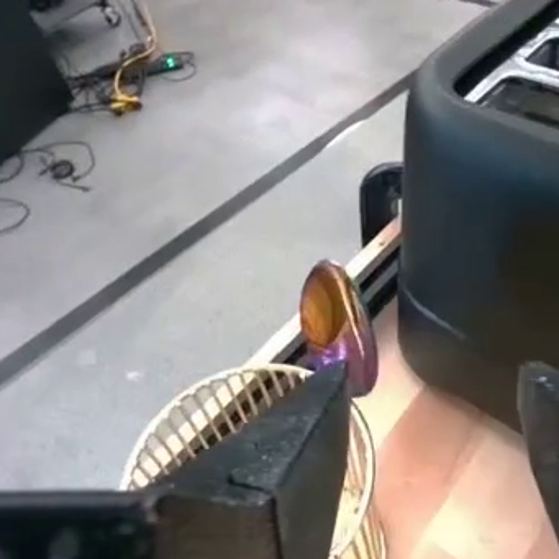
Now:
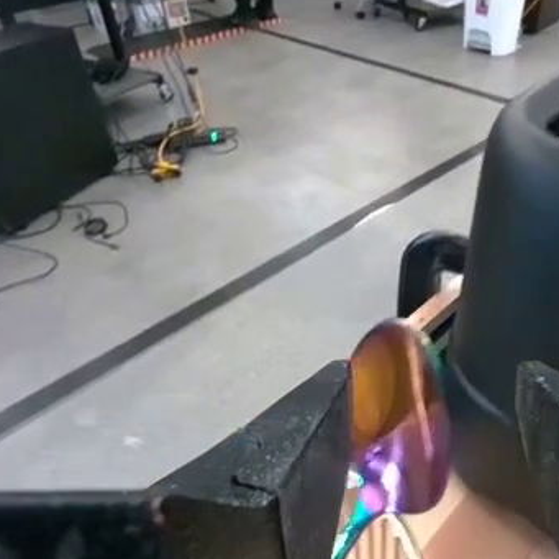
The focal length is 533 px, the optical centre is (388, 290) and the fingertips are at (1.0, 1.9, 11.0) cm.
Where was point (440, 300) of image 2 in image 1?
[391, 231]
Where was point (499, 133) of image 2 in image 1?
[415, 89]
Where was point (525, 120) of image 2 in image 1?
[435, 79]
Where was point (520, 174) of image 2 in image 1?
[433, 131]
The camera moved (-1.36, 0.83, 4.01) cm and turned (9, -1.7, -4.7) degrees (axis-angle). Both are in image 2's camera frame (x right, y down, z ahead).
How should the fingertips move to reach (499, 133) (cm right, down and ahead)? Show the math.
In image 1: (415, 89)
Lens distortion: small
Without the rotation = (415, 89) rotated by (-9, 1.7, 4.7) degrees = (442, 183)
Disparity in x = 442 - 499 = -57 px
Pixels from centre = 442 - 388 = 54 px
Depth = (focal length * move right - pixels from centre * move ahead) / disparity = (533 * (-1.36) - 54 * 4.01) / (-57) = (-724.88 - 216.54) / (-57) = -941.42 / (-57) = 16.5 cm
Right of the camera = (x - centre x) * depth / focal length = (499 - 388) * 16.5 / 533 = 3.4 cm
Down from the camera = (y - centre y) * depth / focal length = (133 - 290) * 16.5 / 533 = -4.9 cm
Offset = (right, down, depth) - fingertips = (3.4, -4.9, 16.5) - (1.0, 1.9, 11.0) = (2.4, -6.8, 5.5) cm
Between the fingers? no
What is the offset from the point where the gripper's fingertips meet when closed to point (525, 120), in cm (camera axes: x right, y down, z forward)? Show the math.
In image 1: (435, 79)
Lens distortion: small
Without the rotation = (435, 79) rotated by (-9, 1.7, 4.7) degrees = (461, 175)
Disparity in x = 461 - 525 = -64 px
Pixels from centre = 461 - 388 = 73 px
Depth = (focal length * move right - pixels from centre * move ahead) / disparity = (533 * (-1.36) - 73 * 4.01) / (-64) = (-724.88 - 292.73) / (-64) = -1017.61 / (-64) = 15.9 cm
Right of the camera = (x - centre x) * depth / focal length = (525 - 388) * 15.9 / 533 = 4.1 cm
Down from the camera = (y - centre y) * depth / focal length = (120 - 290) * 15.9 / 533 = -5.1 cm
Offset = (right, down, depth) - fingertips = (4.1, -5.1, 15.9) - (1.0, 1.9, 11.0) = (3.1, -7.0, 4.9) cm
Between the fingers? no
